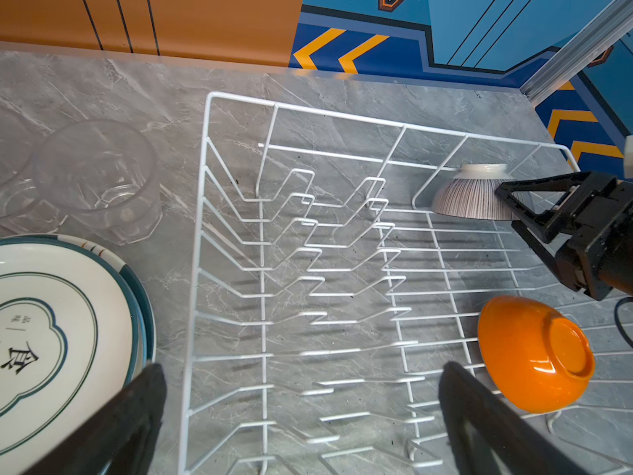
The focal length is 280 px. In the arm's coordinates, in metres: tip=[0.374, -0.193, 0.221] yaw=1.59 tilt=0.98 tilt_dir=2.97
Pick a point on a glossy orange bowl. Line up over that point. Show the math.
Glossy orange bowl: at (535, 346)
Spot straight below the gripper: (243, 379)
Error right in the picture ~ 0.268 m
Error up in the picture ~ 0.023 m
Picture right, in the arm's axes = (cos(yaw), sin(yaw)) = (cos(1.59), sin(1.59)) = (-0.019, 1.000)
Picture up, in the arm's axes = (-sin(yaw), cos(yaw)) = (-1.000, -0.019)
Move = error right * picture right + error up * picture up = 0.268 * (-0.019, 1.000) + 0.023 * (-1.000, -0.019) = (-0.028, 0.268) m
New position = tip + move = (0.374, -0.193) + (-0.028, 0.268) = (0.346, 0.075) m
Length of the move = sqrt((-0.028)**2 + 0.268**2) = 0.269 m
Lined up before moving (within 0.02 m)? 0.269 >= 0.02, so no
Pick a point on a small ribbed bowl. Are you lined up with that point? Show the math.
Small ribbed bowl: at (464, 197)
Spot straight below the gripper: (243, 379)
Error right in the picture ~ 0.225 m
Error up in the picture ~ 0.169 m
Picture right, in the arm's axes = (cos(yaw), sin(yaw)) = (cos(1.59), sin(1.59)) = (-0.019, 1.000)
Picture up, in the arm's axes = (-sin(yaw), cos(yaw)) = (-1.000, -0.019)
Move = error right * picture right + error up * picture up = 0.225 * (-0.019, 1.000) + 0.169 * (-1.000, -0.019) = (-0.173, 0.222) m
New position = tip + move = (0.374, -0.193) + (-0.173, 0.222) = (0.201, 0.029) m
Length of the move = sqrt((-0.173)**2 + 0.222**2) = 0.281 m
Lined up (within 0.02 m)? 0.281 >= 0.02, so no
